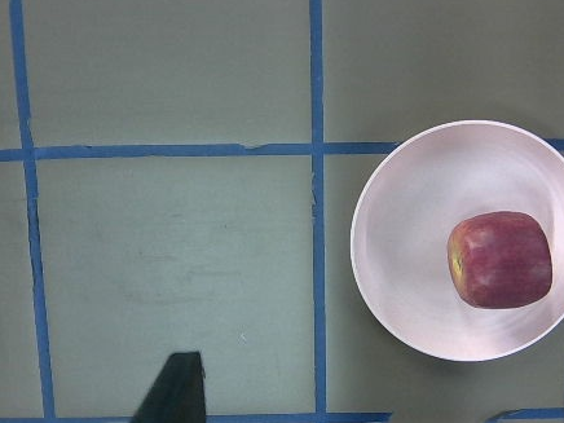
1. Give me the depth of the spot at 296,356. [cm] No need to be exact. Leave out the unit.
52
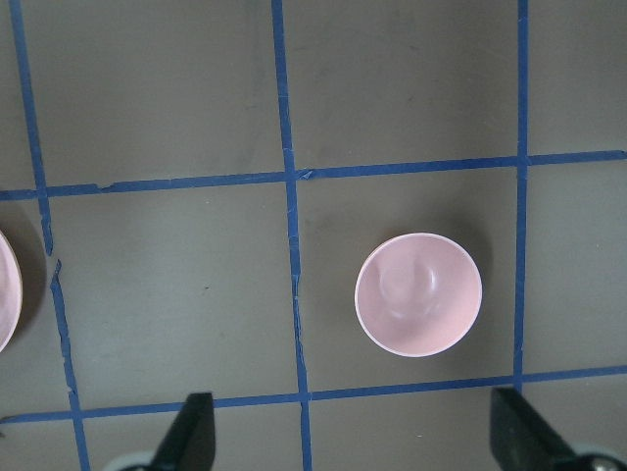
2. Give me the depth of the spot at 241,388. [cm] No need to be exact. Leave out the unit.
48
